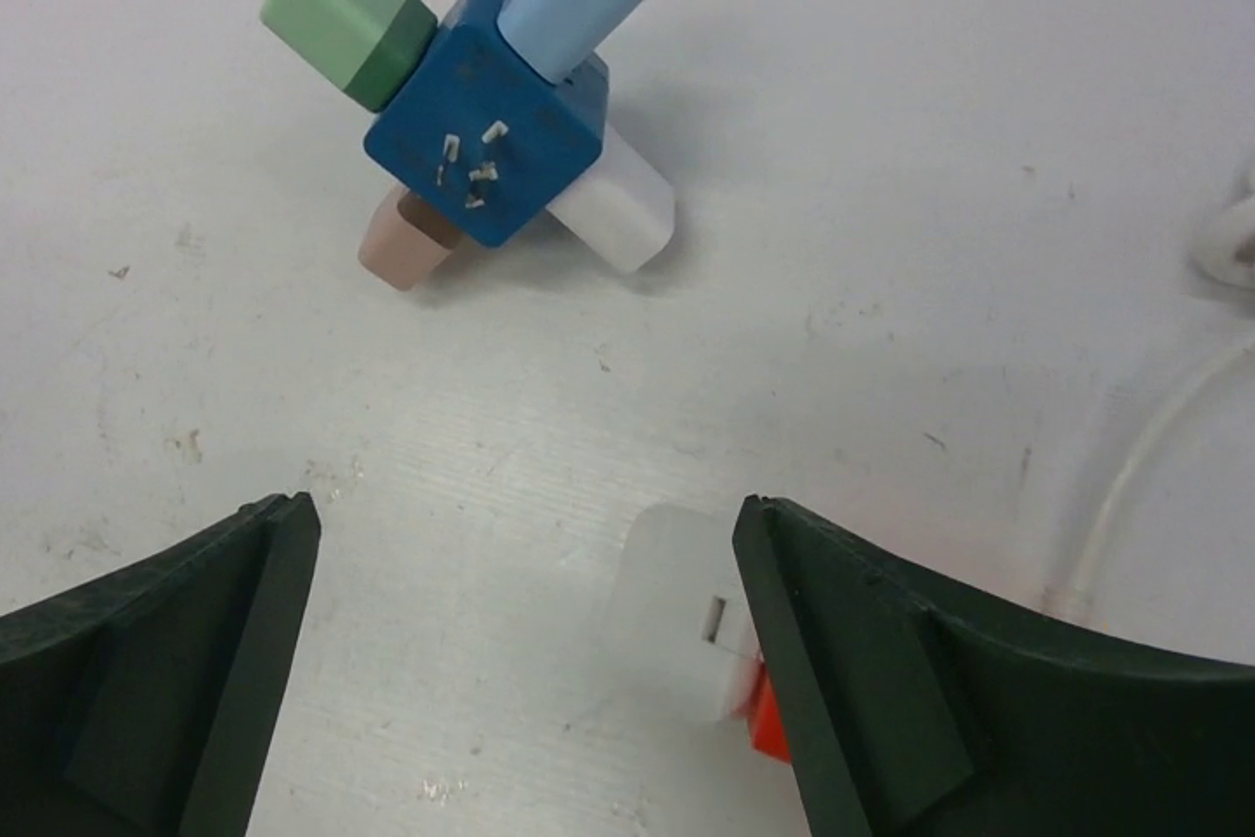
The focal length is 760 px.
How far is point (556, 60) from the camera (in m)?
0.225
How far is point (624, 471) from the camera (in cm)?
29.0
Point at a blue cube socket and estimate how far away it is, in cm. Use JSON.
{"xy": [487, 138], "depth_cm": 24.2}
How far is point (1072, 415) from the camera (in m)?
0.260
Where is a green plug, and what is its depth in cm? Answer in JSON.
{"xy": [358, 39], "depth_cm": 22.9}
